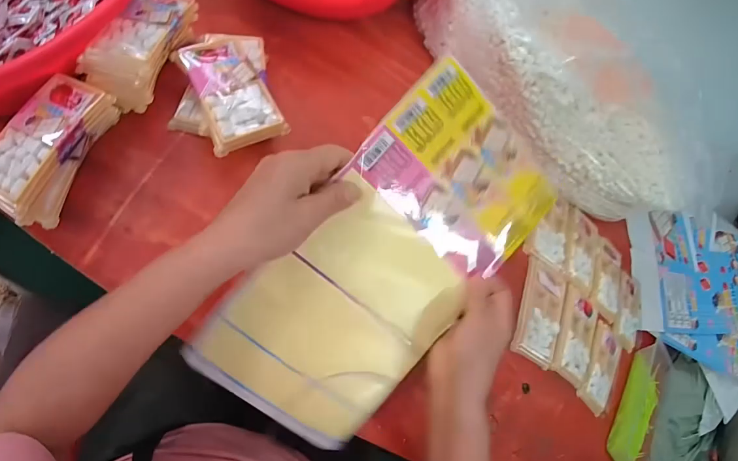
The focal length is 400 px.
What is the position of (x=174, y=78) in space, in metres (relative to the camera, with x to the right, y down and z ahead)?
(-0.205, -0.174, 0.379)

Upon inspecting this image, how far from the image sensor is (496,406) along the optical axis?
0.43 m

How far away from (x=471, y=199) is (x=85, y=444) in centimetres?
45.5

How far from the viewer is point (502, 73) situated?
478 millimetres

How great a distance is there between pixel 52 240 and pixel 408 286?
0.33m

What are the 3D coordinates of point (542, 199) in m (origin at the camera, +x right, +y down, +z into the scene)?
(0.167, -0.033, 0.358)

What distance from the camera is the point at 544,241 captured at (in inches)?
21.17

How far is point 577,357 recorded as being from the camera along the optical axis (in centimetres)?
49.9

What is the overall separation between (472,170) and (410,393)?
0.732ft

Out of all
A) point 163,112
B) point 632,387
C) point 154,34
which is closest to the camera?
point 154,34

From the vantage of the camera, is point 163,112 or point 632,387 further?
point 632,387

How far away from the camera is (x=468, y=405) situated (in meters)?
0.31

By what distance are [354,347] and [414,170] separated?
156 mm

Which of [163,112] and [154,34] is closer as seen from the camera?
[154,34]

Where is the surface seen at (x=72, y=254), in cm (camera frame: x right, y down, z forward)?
(-26.6, 1.4, 28.9)

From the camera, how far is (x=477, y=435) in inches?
11.98

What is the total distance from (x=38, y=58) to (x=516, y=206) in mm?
447

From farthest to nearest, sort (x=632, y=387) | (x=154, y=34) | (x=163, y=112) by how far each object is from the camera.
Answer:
(x=632, y=387) > (x=163, y=112) > (x=154, y=34)

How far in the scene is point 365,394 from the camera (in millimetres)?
348

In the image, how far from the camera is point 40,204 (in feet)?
0.86

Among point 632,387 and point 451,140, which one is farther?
point 632,387

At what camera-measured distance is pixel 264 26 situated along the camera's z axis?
46.5 centimetres

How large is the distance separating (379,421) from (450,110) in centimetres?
30.0
